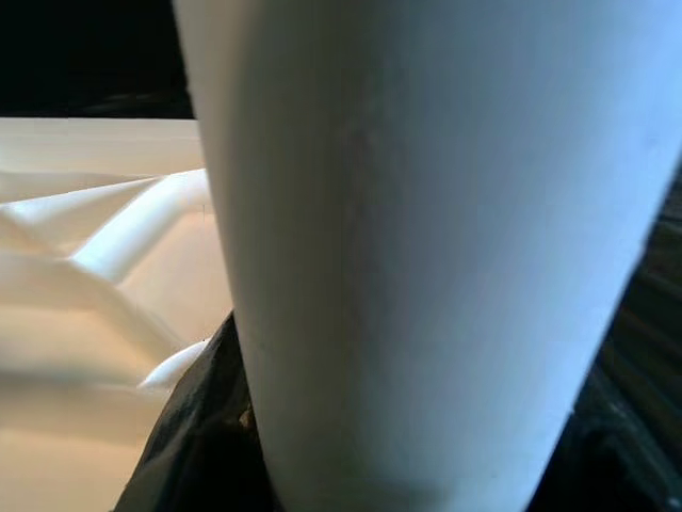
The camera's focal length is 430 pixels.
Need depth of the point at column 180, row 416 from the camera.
Looks like 6.1 centimeters.
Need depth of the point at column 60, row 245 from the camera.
Looks like 24.0 centimeters.
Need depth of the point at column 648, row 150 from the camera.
Looks like 5.0 centimeters.
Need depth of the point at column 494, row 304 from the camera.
Looks like 5.1 centimeters.
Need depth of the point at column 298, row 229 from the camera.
Looks like 4.9 centimeters.
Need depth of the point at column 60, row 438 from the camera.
Looks like 13.6 centimeters.
